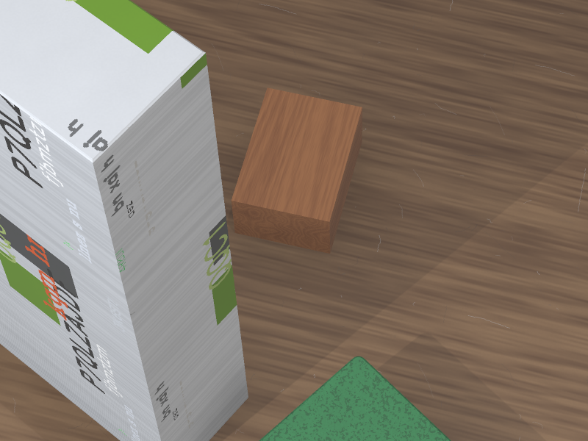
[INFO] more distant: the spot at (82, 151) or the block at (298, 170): the block at (298, 170)
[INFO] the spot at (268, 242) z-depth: 89.7 cm
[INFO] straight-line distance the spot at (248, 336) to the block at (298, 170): 8.6 cm
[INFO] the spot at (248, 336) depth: 87.2 cm
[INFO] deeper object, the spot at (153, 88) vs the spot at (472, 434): the spot at (472, 434)
